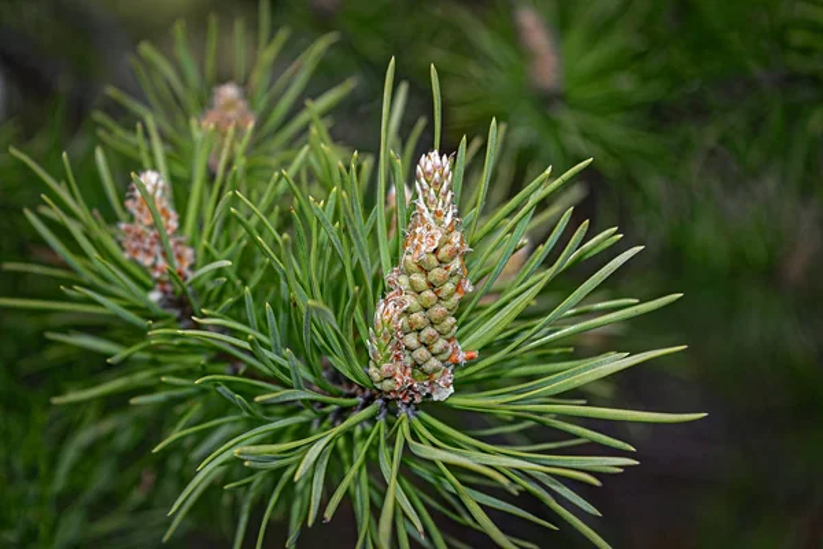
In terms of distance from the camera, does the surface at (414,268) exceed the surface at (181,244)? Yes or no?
no

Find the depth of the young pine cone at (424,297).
190 mm

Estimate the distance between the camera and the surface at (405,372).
196 mm

